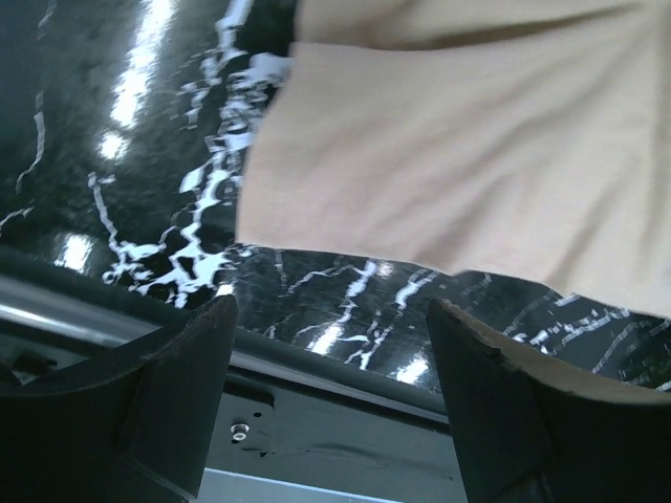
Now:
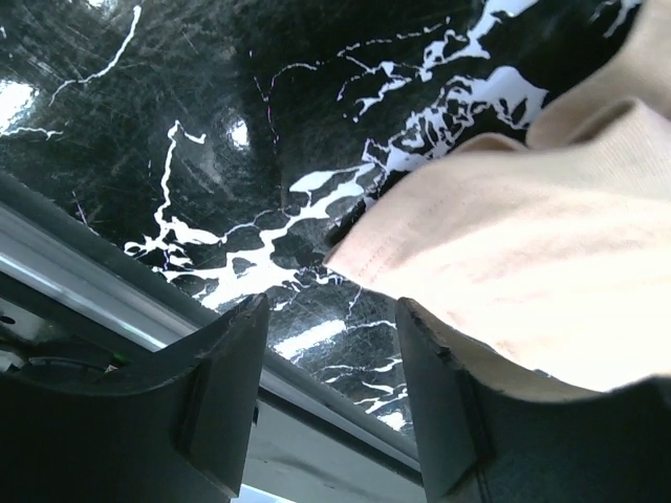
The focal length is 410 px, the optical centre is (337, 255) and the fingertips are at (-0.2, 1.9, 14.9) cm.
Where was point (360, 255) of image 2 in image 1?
[257, 221]
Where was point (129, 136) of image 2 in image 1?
[69, 196]
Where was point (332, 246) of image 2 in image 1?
[235, 222]
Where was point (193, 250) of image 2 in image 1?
[148, 263]
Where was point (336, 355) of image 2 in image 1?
[298, 318]
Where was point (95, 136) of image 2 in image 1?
[51, 204]
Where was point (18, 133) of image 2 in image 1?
[7, 220]
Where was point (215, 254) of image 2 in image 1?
[162, 260]
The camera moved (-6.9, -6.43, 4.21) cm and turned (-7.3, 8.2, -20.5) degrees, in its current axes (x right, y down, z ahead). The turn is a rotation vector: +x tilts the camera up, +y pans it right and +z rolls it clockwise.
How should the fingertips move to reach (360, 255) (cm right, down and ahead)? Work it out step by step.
Match in image 1: (257, 221)
Lens distortion: small
Without the rotation = (257, 221) rotated by (7.3, -8.2, 20.5) degrees = (220, 128)
Shift in x = 220 − 360 = -140 px
Pixels from centre = 220 − 337 = -117 px
Depth = (focal length × move right − pixels from centre × move ahead) / shift = (410 × (-6.9) − (-117) × 4.21) / (-140) = (-2829 − (-492.57)) / (-140) = -2336.43 / (-140) = 16.7 cm
Right of the camera = (x − centre x) × depth / focal length = (360 − 337) × 16.7 / 410 = 0.9 cm
Down from the camera = (y − centre y) × depth / focal length = (255 − 255) × 16.7 / 410 = 0.0 cm
Offset = (right, down, depth) − fingertips = (0.9, 0.0, 16.7) − (-0.2, 1.9, 14.9) = (1.1, -1.9, 1.8) cm
Would the fingertips close on that exact spot? no
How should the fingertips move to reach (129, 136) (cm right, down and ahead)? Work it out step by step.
Match in image 1: (69, 196)
Lens distortion: small
Without the rotation = (69, 196) rotated by (7.3, -8.2, 20.5) degrees = (18, 15)
Shift in y = 15 − 136 = -121 px
Pixels from centre = 15 − 255 = -240 px
Depth = (focal length × move down − pixels from centre × move ahead) / shift = (410 × (-6.43) − (-240) × 4.21) / (-121) = (-2636.3 − (-1010.4)) / (-121) = -1625.9 / (-121) = 13.4 cm
Right of the camera = (x − centre x) × depth / focal length = (129 − 337) × 13.4 / 410 = -6.8 cm
Down from the camera = (y − centre y) × depth / focal length = (136 − 255) × 13.4 / 410 = -3.9 cm
Offset = (right, down, depth) − fingertips = (-6.8, -3.9, 13.4) − (-0.2, 1.9, 14.9) = (-6.6, -5.8, -1.5) cm
Would the fingertips close on that exact spot? no
